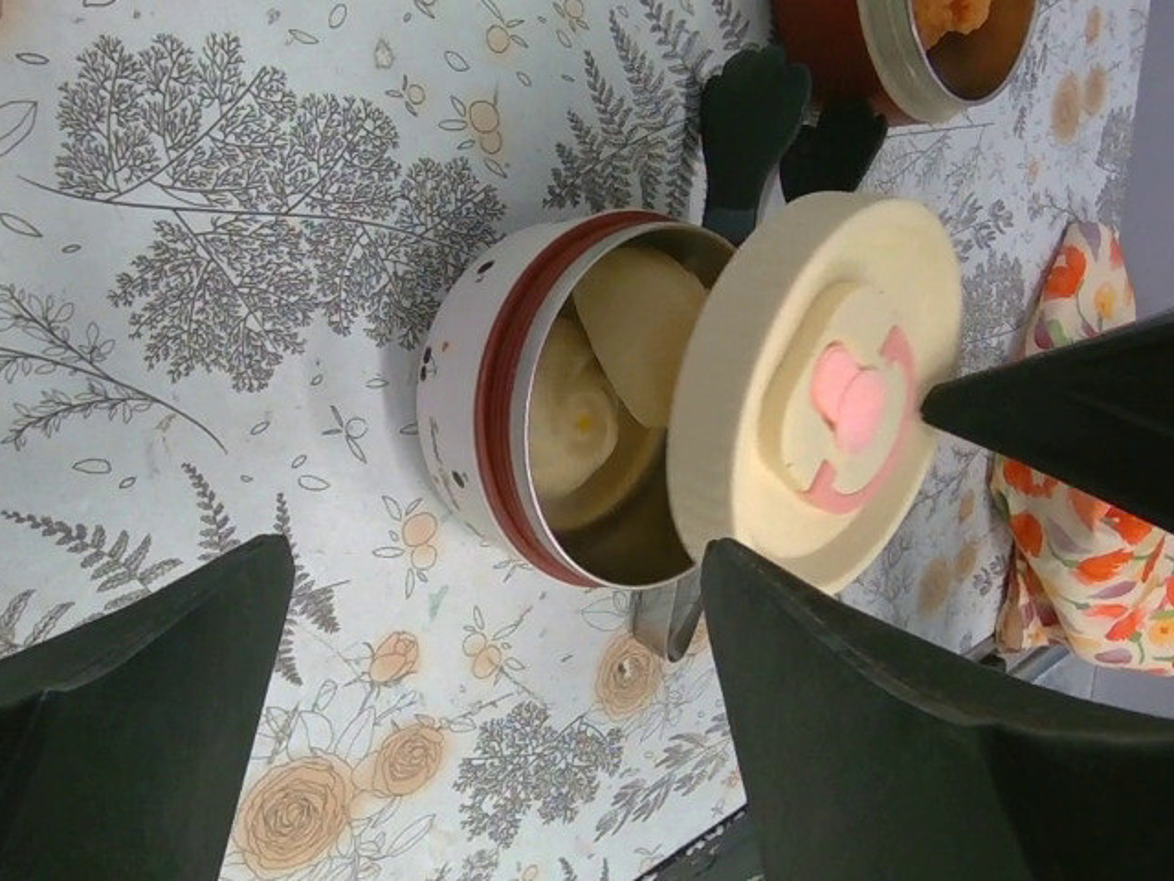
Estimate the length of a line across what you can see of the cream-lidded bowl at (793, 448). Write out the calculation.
True size ≈ 15.0 cm
Edge pixels: (424, 453), (916, 410)
Apparent size = √((916 - 424)² + (453 - 410)²) = 494 px
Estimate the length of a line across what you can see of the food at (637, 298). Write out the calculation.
True size ≈ 4.1 cm
Edge pixels: (612, 382), (652, 250)
Apparent size = √((652 - 612)² + (382 - 250)²) = 138 px
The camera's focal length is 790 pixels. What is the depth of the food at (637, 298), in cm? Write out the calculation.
Distance = focal length · true size / apparent size = 790 · 4.1 / 138 = 23.5 cm
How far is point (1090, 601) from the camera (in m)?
0.504
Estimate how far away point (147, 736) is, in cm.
9.0
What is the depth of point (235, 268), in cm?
21.0
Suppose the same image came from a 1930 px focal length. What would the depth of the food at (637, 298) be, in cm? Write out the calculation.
Distance = focal length · true size / apparent size = 1930 · 4.1 / 138 = 57.3 cm
